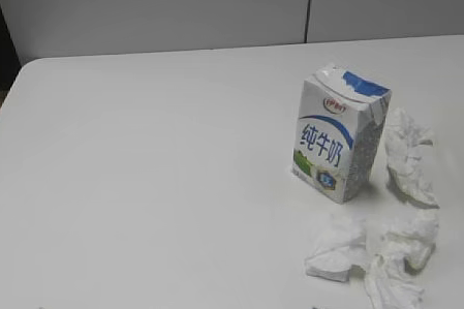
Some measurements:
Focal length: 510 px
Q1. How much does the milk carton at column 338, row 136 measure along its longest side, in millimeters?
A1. 113 mm

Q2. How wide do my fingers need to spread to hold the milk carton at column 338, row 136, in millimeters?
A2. 76 mm

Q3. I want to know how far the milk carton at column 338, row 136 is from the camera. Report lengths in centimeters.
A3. 45.0 cm

